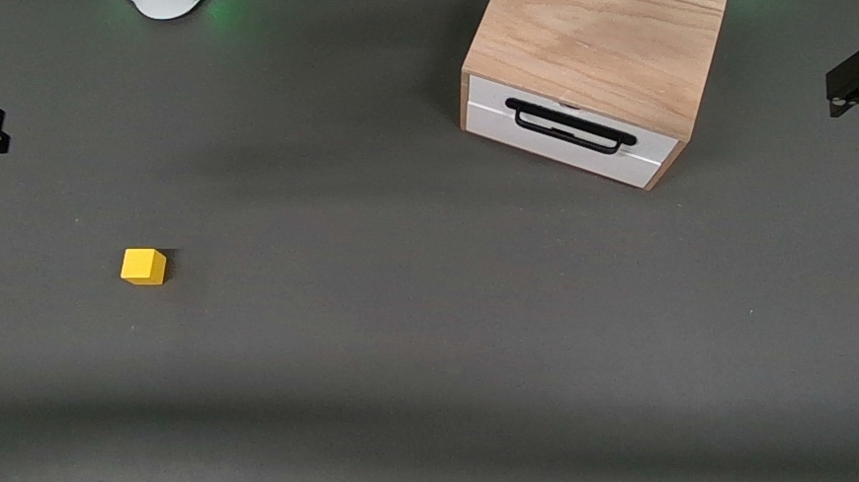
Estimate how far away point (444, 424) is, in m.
0.985
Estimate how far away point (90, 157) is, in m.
1.171
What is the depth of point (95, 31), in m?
1.267
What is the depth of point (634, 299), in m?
1.036
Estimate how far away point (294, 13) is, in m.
1.258
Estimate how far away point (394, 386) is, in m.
1.008
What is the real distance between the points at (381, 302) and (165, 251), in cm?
37.9
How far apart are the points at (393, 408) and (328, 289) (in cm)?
21.7
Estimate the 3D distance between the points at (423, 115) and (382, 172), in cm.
13.4
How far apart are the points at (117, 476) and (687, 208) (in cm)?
100.0
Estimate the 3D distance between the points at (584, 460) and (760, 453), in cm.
25.7
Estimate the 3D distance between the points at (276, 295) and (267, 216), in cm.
14.0
